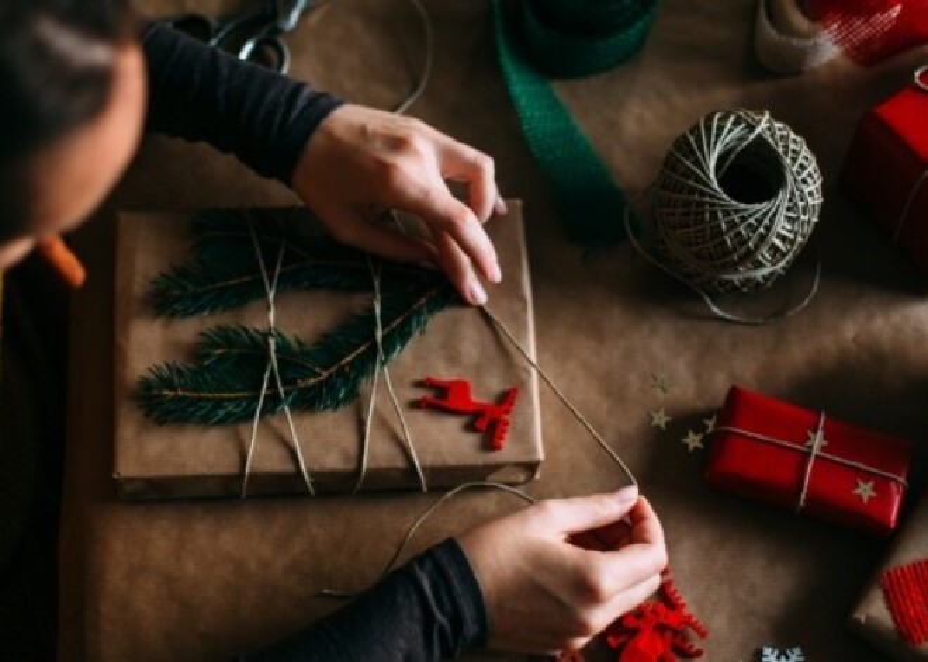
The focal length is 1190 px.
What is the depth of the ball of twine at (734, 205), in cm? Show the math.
Opposite edges: (740, 109), (740, 292)
True span ≈ 12.5 cm
Span in pixels = 292 - 109 = 183 px
Distance from the camera = focal length × true span / span in pixels = 1190 × 12.5 / 183 = 81.3 cm
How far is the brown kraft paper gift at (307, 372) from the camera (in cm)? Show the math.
Opposite edges: (116, 377), (536, 377)
True span ≈ 28.3 cm
Span in pixels = 536 - 116 = 420 px
Distance from the camera = focal length × true span / span in pixels = 1190 × 28.3 / 420 = 80.2 cm
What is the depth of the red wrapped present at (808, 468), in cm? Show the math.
Opposite edges: (713, 430), (907, 489)
True span ≈ 13.6 cm
Span in pixels = √((907 - 713)² + (489 - 430)²) = 203 px
Distance from the camera = focal length × true span / span in pixels = 1190 × 13.6 / 203 = 79.7 cm
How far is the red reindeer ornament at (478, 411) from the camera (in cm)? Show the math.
Opposite edges: (410, 402), (509, 429)
True span ≈ 6.8 cm
Span in pixels = √((509 - 410)² + (429 - 402)²) = 103 px
Distance from the camera = focal length × true span / span in pixels = 1190 × 6.8 / 103 = 78.6 cm
